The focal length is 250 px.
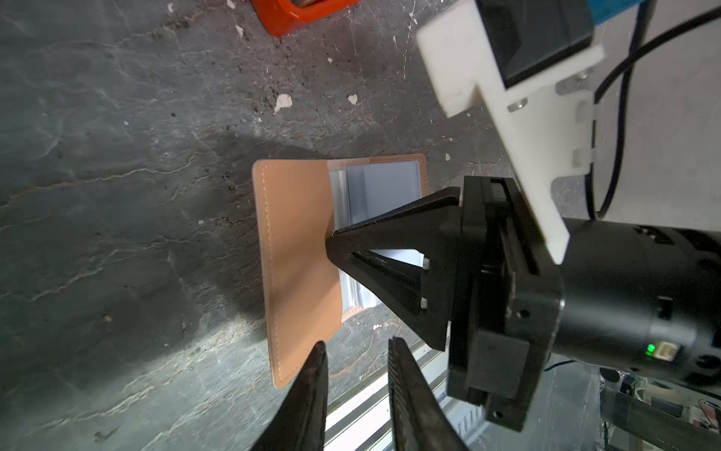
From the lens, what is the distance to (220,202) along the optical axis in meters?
0.134

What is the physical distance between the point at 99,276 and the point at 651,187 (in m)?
0.776

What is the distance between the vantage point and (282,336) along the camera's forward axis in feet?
0.406

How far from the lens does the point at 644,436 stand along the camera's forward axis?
0.586m

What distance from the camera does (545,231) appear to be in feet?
0.280

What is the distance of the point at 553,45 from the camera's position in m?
0.074

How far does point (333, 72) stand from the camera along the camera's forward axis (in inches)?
6.69

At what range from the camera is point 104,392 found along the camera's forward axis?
111 millimetres

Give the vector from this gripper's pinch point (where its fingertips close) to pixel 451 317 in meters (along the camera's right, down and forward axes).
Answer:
(0.042, -0.007, 0.020)

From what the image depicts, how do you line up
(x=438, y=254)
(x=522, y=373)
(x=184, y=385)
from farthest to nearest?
1. (x=184, y=385)
2. (x=438, y=254)
3. (x=522, y=373)

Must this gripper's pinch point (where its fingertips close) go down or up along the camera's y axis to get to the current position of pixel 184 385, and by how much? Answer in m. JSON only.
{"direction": "down", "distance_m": 0.031}

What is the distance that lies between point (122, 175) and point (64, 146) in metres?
0.020

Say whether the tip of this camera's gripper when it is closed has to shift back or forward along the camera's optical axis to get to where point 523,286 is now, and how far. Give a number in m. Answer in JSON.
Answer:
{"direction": "back", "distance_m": 0.022}

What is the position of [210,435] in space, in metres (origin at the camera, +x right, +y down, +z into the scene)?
(-0.081, 0.112, 0.136)

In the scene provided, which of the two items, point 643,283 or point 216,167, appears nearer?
point 643,283

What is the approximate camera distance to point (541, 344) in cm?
7.6

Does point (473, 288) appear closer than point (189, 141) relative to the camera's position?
Yes

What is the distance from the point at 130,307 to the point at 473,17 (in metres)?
0.175

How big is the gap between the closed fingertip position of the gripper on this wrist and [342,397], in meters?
0.117

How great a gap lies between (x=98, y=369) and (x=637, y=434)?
100.8 cm

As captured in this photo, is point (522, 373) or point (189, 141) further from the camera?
point (189, 141)

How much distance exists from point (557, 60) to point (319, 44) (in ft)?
0.449

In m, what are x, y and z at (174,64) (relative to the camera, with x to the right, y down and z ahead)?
(-0.089, -0.067, 0.121)

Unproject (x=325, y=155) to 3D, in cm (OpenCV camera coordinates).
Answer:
(-2.4, -3.7, 16.9)

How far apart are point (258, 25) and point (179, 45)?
0.142 feet

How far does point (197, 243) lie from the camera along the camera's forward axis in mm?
129

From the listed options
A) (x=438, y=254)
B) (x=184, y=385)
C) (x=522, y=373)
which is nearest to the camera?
(x=522, y=373)
